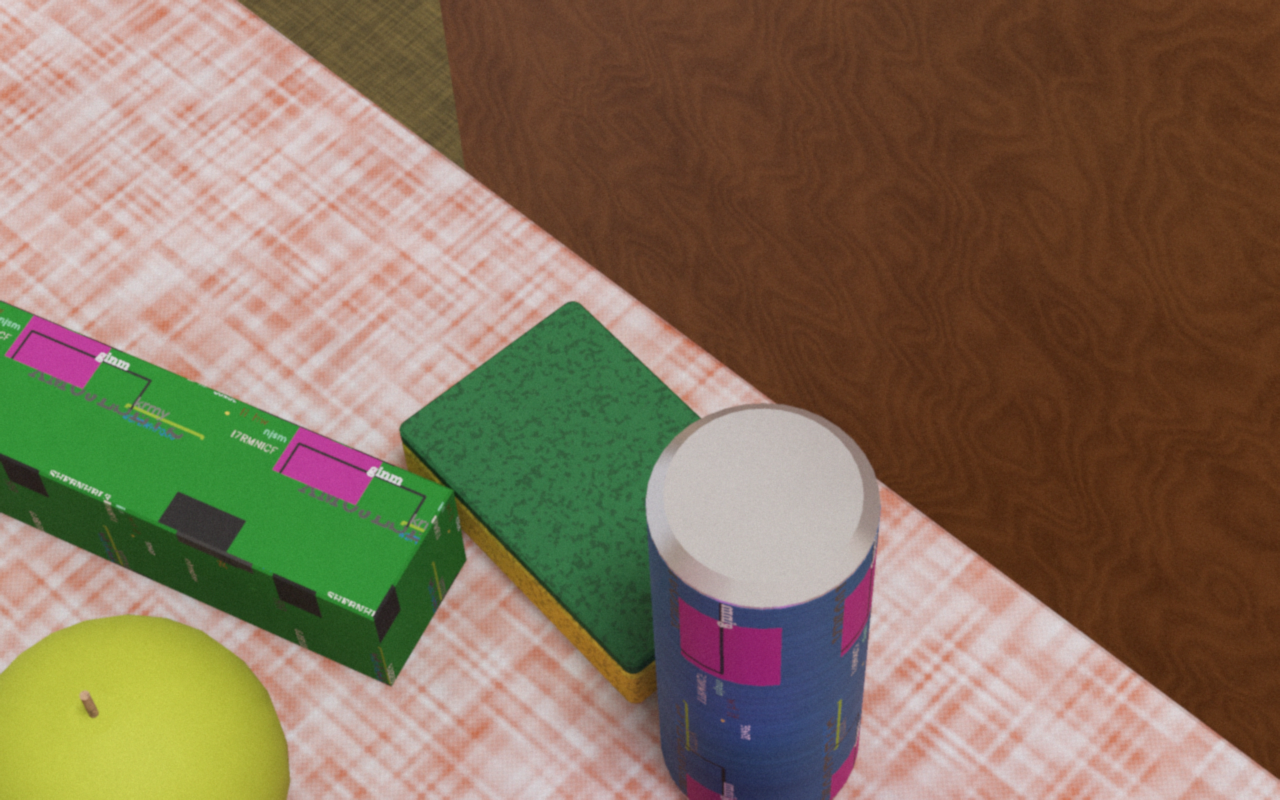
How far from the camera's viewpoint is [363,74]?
198.3 centimetres

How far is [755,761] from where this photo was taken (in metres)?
0.637

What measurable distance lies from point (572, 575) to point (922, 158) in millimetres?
255

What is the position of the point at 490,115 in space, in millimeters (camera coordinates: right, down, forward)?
(-64, -122, 1105)

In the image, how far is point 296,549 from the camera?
0.680 metres

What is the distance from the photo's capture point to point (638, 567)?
0.691 metres

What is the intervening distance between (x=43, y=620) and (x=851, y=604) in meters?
0.253

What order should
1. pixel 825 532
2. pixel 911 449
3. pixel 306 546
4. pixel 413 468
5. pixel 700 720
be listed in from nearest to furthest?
pixel 825 532 → pixel 700 720 → pixel 306 546 → pixel 413 468 → pixel 911 449

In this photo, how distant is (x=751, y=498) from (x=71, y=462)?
8.48 inches

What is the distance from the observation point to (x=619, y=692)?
69.7 cm

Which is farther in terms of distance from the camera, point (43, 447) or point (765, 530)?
point (43, 447)

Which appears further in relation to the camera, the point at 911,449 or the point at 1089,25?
the point at 911,449

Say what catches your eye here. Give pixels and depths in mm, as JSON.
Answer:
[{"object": "can", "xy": [761, 602], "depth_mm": 566}]

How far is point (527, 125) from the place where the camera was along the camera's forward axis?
1.086 meters

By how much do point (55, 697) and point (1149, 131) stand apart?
0.366 metres

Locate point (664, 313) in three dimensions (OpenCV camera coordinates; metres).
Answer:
(0.011, -0.037, 1.114)

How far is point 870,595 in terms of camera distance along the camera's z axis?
0.600 metres

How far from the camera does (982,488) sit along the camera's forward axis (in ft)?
3.315
